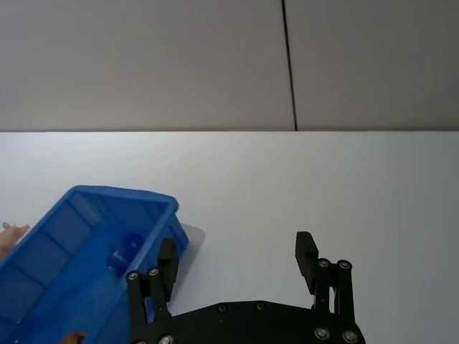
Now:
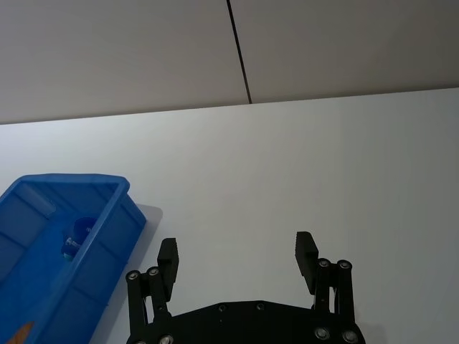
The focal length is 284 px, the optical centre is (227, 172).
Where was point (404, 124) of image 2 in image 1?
out of view
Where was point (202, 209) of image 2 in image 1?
[246, 235]
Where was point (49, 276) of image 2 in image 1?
[92, 286]
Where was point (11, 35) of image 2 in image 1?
[78, 54]
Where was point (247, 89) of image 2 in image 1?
[294, 116]
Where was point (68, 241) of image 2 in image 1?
[114, 255]
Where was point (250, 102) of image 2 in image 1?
[297, 128]
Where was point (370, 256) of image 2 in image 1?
[431, 308]
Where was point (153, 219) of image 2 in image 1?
[195, 240]
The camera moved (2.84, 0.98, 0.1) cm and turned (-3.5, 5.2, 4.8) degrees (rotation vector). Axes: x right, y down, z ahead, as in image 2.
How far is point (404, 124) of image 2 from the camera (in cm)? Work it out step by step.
Same point in image 1: out of view, so can't triangulate
Depth by eye ≈ 36.2 cm
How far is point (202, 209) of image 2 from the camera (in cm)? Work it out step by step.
Same point in image 1: (246, 235)
Lens distortion: small
With the camera's turn undone = (246, 235) rotated by (3.5, -5.2, -4.8) degrees = (225, 216)
Shift in x = 225 − 202 = 23 px
Pixels from centre = 225 − 227 = -2 px
Depth = (focal length × move right − pixels from centre × move ahead) / shift = (284 × 2.84 − (-2) × 0.1) / 23 = (806.56 − (-0.2)) / 23 = 806.76 / 23 = 35.1 cm
